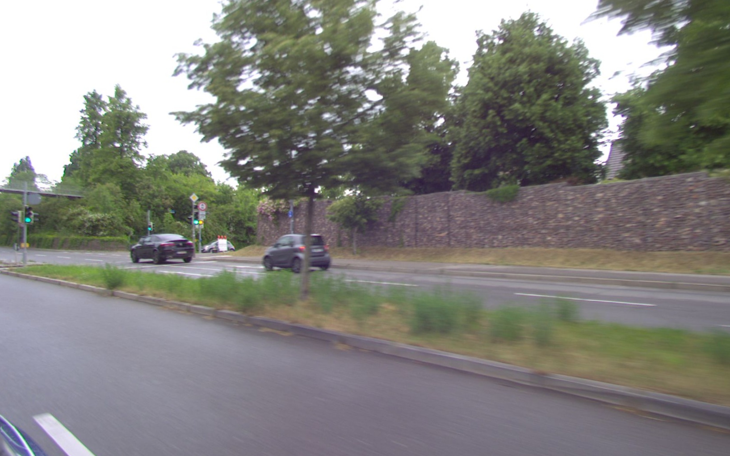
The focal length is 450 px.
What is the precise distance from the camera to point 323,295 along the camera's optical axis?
9.27 m

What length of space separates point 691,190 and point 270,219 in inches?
989

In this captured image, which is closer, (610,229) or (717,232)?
(717,232)

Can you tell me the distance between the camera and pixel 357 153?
8905mm

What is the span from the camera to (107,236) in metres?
47.4

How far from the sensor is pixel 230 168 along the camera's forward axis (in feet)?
25.4

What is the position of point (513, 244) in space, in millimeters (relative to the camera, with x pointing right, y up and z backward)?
(7004, -732, -20680)

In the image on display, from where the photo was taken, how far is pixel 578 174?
21.3m

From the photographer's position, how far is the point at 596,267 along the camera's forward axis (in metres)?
16.8

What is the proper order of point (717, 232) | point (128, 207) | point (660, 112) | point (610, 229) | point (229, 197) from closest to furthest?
1. point (660, 112)
2. point (717, 232)
3. point (610, 229)
4. point (128, 207)
5. point (229, 197)

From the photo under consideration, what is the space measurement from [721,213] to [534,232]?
6859 mm

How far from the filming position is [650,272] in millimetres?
14965

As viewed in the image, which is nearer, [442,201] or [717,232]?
[717,232]

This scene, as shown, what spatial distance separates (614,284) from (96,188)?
6651 cm

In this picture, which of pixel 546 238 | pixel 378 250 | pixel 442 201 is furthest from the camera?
pixel 378 250

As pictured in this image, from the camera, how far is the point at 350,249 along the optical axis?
27245 millimetres

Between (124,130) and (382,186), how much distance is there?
5949cm

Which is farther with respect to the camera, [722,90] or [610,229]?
[610,229]

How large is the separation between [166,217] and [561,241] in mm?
44412

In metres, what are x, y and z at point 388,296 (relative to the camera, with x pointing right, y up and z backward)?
(0.46, -1.28, -8.53)

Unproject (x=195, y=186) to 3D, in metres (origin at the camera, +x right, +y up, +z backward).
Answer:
(-22.80, 5.46, -61.10)

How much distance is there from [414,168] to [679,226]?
1385 centimetres

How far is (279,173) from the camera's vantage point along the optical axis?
7277 mm
